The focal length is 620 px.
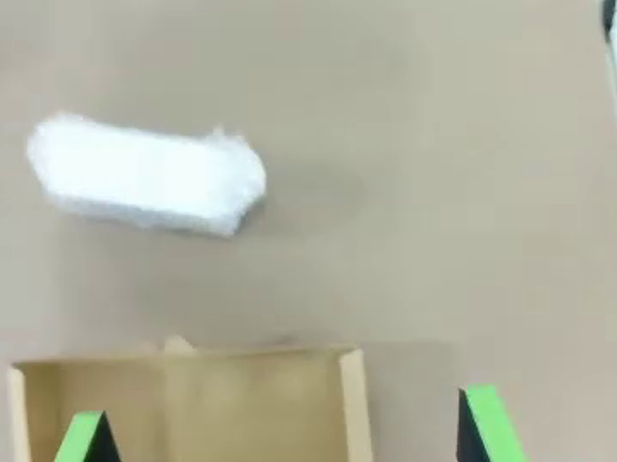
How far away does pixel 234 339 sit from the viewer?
47.9 cm

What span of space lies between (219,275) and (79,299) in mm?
118

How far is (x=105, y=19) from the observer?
51.4 cm

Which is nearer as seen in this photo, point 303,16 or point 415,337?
point 415,337

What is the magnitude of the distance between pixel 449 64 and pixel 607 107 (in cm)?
14.7

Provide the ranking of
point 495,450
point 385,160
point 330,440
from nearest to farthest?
point 495,450
point 330,440
point 385,160

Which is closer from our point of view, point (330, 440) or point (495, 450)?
point (495, 450)

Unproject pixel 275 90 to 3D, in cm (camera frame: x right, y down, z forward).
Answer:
(-2.6, -11.6, 50.3)

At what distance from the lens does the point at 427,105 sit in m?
0.50

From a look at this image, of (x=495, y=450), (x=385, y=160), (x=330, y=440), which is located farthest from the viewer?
(x=385, y=160)

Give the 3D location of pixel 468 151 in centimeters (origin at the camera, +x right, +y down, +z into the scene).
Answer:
(13.0, -6.4, 49.4)

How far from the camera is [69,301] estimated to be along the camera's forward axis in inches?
19.08

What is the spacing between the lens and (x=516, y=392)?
1.537 ft

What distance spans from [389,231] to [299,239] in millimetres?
70

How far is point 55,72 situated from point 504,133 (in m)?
0.39

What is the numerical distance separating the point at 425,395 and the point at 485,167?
188 mm

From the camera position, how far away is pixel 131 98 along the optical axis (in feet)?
1.66

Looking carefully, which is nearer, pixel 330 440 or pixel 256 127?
pixel 330 440

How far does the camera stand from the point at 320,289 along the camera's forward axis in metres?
0.48

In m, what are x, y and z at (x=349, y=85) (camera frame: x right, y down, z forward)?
(0.034, -0.120, 0.503)

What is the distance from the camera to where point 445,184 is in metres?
0.49

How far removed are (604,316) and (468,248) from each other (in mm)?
131

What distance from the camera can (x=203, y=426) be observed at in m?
0.47
